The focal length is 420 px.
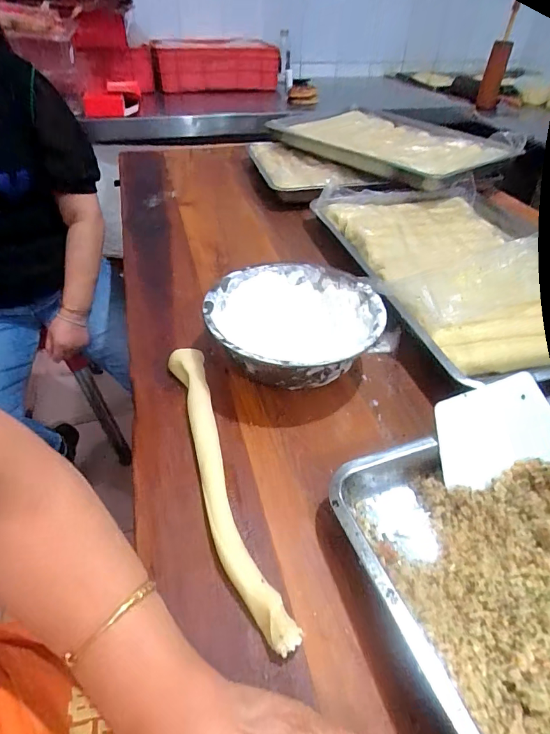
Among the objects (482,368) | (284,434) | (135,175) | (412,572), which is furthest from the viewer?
(135,175)

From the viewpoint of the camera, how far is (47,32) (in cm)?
127.3

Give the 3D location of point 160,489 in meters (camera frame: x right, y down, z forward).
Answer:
(-0.118, 0.126, 0.432)

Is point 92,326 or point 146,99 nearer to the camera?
point 92,326

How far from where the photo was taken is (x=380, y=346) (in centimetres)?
59.5

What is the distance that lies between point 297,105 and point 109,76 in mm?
690

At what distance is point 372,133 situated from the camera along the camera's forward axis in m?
1.25

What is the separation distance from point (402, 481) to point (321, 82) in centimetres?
211.1

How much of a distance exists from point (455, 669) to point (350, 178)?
35.23 inches

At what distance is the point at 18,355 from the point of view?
35.34 inches

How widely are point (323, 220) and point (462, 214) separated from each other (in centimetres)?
28.2

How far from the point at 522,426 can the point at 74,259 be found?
2.666 ft

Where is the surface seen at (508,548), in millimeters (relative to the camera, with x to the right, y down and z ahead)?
(204, 158, 365)

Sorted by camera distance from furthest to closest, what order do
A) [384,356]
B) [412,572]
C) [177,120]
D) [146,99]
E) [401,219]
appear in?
[146,99] > [177,120] > [401,219] > [384,356] > [412,572]

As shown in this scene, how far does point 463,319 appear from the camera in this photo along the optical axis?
1.885ft

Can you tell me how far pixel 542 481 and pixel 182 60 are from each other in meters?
1.62

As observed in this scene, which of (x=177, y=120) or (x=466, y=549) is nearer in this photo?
(x=466, y=549)

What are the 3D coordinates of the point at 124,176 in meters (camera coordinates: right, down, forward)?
(-0.416, -0.527, 1.159)

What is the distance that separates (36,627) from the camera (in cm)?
24.2

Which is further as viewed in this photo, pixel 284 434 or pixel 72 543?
pixel 284 434

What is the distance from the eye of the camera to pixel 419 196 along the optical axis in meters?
0.89

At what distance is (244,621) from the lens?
1.109 ft

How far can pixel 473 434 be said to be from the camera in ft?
1.41
